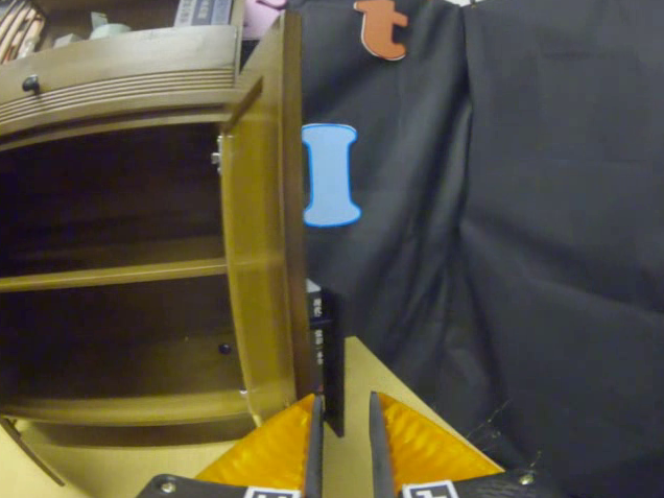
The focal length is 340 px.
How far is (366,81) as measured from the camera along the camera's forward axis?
0.89 metres

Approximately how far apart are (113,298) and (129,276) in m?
0.40

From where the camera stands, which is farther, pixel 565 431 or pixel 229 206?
pixel 565 431

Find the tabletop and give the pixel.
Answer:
(12, 481)

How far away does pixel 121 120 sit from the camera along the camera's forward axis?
1.054ft

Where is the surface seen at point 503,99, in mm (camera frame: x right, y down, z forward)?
(522, -524, 835)

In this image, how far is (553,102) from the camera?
678 millimetres

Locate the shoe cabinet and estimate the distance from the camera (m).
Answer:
[85, 220], 0.564 m

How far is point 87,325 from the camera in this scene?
2.150ft

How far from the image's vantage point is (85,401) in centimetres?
43.6

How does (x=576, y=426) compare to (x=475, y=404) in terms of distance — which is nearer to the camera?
(x=576, y=426)

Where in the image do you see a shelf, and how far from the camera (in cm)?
(85, 276), 36.4 cm

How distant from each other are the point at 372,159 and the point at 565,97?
23.81 inches

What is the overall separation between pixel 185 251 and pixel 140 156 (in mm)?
276

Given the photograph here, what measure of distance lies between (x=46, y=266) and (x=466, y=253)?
1.11 metres

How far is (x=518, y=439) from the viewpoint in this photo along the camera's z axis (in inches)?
31.26

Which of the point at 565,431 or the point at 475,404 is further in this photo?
the point at 475,404

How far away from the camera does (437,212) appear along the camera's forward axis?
40.19 inches

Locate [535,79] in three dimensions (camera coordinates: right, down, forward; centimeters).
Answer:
(57.7, -55.6, 71.4)

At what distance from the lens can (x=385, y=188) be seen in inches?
38.12
